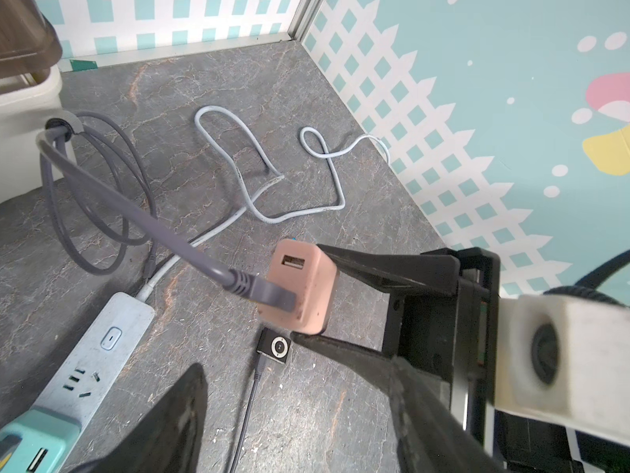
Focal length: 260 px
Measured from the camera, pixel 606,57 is 15.5 inches away.
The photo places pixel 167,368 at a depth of 10.9 inches.
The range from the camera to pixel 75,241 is 10.5 inches.
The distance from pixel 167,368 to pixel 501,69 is 25.4 inches.
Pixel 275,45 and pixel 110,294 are 21.4 inches apart.
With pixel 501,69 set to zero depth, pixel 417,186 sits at 7.6 inches.
